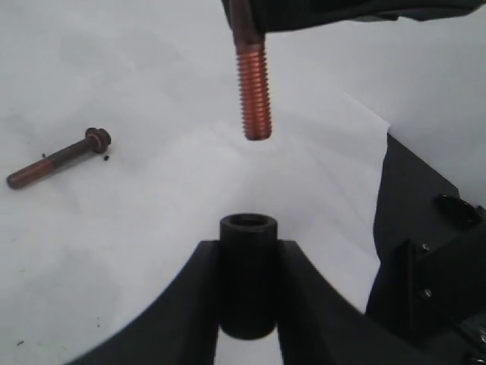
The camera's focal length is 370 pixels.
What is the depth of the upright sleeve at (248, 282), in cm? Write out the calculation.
Physical size ≈ 3.6 cm
Endpoints: (248, 214), (248, 339)
Apparent size = 339 - 214 = 125 px
Distance = focal length * physical size / apparent size = 370 * 3.6 / 125 = 10.7 cm
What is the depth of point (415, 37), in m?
0.585
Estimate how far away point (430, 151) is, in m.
0.647
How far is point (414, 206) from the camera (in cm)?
49.4
